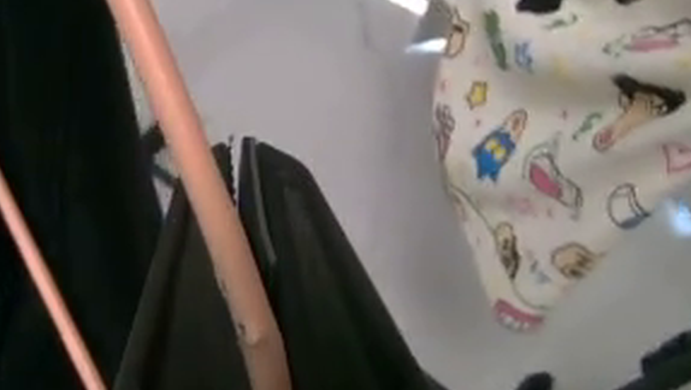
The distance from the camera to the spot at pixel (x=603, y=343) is 1.35 metres.
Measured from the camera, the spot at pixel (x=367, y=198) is 1.38 metres away.
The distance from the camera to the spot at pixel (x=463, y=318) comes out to 1.31 metres.
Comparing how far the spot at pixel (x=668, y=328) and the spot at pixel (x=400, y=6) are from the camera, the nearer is the spot at pixel (x=668, y=328).
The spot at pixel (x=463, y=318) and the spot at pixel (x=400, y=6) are 0.66 metres apart.
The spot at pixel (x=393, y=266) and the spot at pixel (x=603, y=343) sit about 0.35 metres from each other.
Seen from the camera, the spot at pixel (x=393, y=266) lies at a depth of 1.32 metres.
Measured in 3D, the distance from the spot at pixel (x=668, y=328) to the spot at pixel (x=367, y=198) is 0.52 metres.
